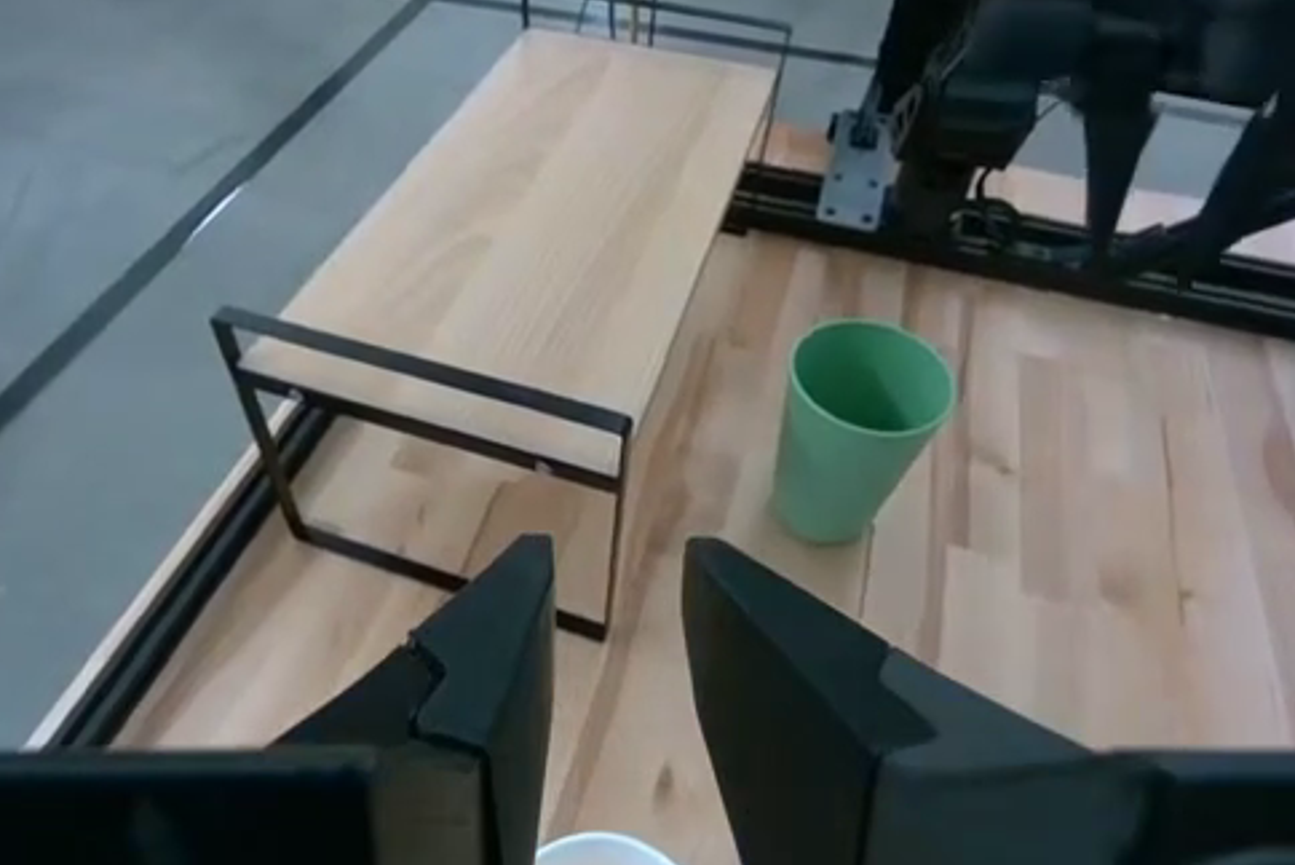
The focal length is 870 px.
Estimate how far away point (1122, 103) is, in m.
0.34
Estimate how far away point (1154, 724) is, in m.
0.46
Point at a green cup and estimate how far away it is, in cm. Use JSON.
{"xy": [857, 432], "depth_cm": 44.1}
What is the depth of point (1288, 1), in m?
0.29
